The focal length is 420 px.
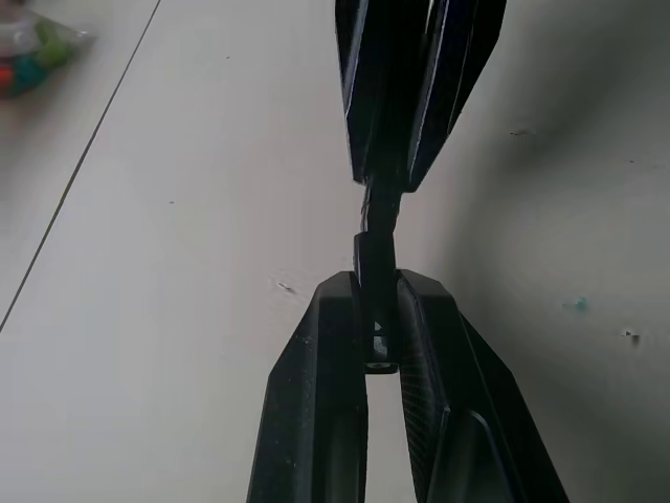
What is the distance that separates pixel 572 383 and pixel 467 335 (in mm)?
43

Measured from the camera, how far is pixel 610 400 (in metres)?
0.090

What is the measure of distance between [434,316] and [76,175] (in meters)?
0.205

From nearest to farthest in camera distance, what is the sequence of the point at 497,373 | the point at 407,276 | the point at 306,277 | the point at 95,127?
the point at 497,373
the point at 407,276
the point at 306,277
the point at 95,127

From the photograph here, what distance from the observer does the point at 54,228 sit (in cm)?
19.2

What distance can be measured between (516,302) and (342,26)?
79 millimetres

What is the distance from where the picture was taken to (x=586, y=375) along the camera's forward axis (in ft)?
0.308

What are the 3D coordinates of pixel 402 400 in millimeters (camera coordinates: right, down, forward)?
(15, 33, 91)

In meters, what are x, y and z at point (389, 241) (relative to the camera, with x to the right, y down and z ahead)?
(0.013, -0.003, 0.101)

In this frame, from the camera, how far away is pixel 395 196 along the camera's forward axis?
0.335 ft

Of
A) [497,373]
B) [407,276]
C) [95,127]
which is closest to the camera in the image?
[497,373]

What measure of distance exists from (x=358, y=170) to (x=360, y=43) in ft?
0.092

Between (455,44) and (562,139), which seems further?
(562,139)

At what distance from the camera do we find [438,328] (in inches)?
2.76

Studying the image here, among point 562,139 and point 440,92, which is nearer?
point 440,92

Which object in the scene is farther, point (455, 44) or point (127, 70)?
point (127, 70)

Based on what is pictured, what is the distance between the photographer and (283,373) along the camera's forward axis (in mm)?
66

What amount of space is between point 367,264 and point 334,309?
26 millimetres

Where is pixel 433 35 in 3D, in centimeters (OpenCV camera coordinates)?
(2.0, -4.5, 8.5)

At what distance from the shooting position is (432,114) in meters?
0.089

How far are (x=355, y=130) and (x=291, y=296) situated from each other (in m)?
0.056

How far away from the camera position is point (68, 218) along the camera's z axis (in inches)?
7.61

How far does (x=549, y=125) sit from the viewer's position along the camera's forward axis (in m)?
0.124
